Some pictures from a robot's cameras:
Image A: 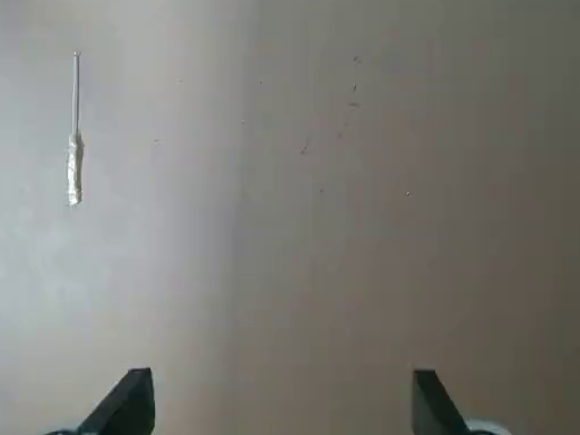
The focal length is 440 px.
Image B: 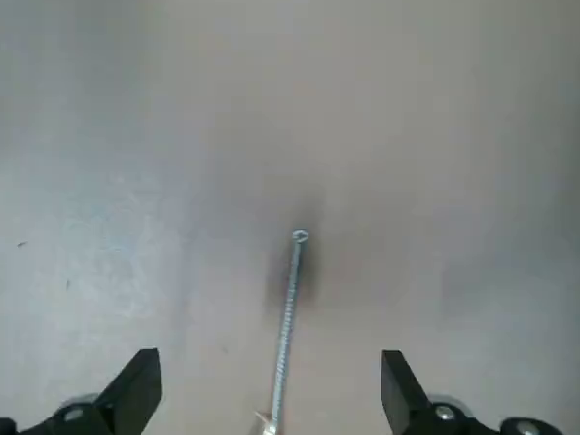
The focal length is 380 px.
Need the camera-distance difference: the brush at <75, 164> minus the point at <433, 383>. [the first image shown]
Around 468 mm deeper.
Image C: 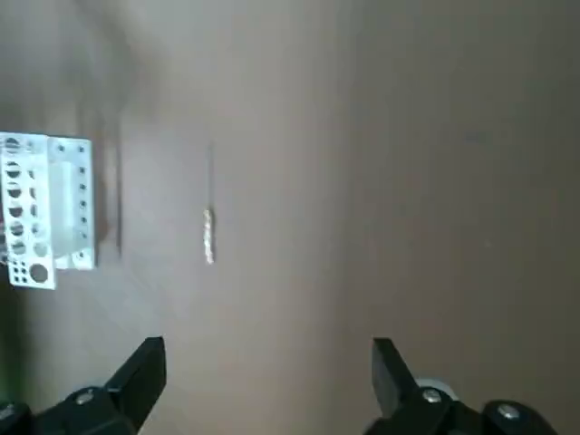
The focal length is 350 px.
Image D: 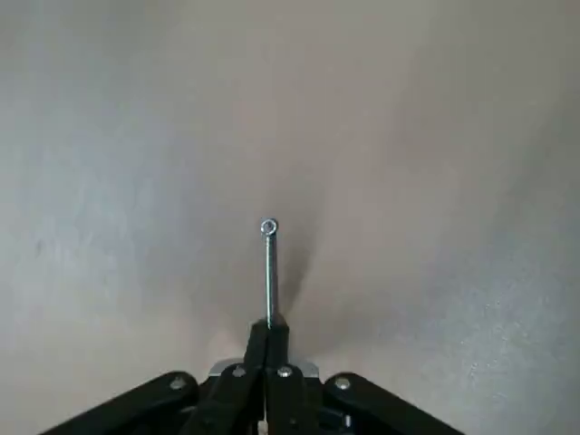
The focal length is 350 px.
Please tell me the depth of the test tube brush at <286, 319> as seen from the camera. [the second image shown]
It's 193 mm away.
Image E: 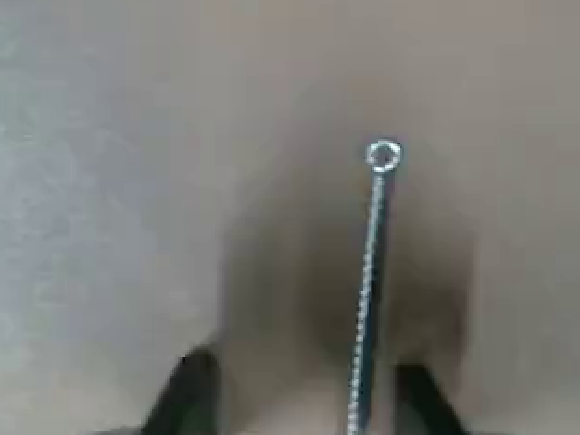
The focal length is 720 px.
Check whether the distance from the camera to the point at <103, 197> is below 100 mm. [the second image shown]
no
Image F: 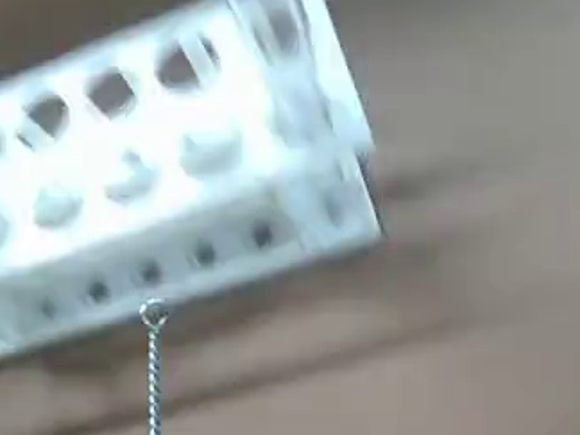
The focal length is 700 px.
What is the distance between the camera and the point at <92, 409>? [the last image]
I'd estimate 316 mm.
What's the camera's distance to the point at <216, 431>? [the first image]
About 631 mm from the camera.
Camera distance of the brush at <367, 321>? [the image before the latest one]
Maybe 155 mm.
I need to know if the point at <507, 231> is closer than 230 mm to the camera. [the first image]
no
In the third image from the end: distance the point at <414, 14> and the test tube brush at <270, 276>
About 120 mm.
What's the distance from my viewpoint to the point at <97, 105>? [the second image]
I'd estimate 191 mm.
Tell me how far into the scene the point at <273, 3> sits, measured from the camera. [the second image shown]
178 mm or so.
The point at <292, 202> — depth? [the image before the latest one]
The depth is 151 mm.
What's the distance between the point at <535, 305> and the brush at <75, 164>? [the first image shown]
Somewhere around 643 mm.
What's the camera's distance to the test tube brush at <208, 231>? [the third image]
Looks like 578 mm.
